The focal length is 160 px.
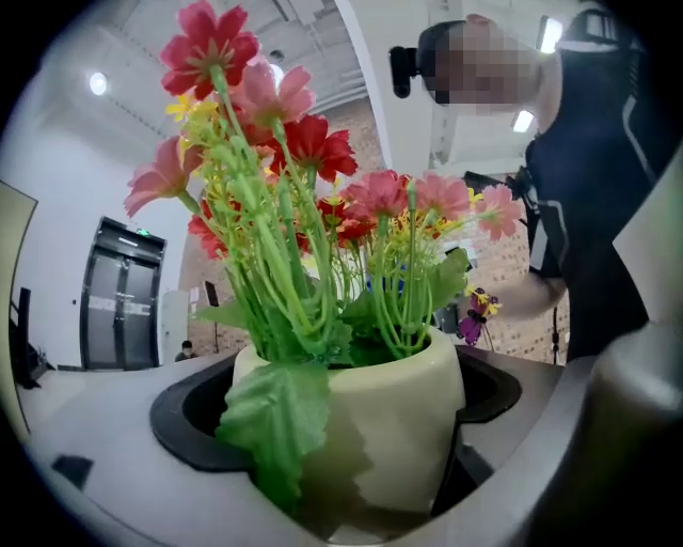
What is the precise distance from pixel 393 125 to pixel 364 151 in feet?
3.785

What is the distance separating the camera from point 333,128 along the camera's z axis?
240.5 cm

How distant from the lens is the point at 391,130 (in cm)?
107.1

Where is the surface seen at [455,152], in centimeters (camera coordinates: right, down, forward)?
(125.8, -138.8, 140.0)

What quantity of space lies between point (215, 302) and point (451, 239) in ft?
10.335

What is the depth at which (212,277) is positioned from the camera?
2513mm

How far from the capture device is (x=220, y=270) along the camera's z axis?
8.069 feet

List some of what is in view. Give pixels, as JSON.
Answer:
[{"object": "cream pot", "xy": [397, 419]}]

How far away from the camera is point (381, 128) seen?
1.192 meters

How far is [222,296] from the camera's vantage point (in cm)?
230.3

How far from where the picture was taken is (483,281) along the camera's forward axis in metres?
1.243

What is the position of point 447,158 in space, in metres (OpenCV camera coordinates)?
(1.232, -1.381, 1.533)

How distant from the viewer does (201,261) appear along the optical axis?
2794mm
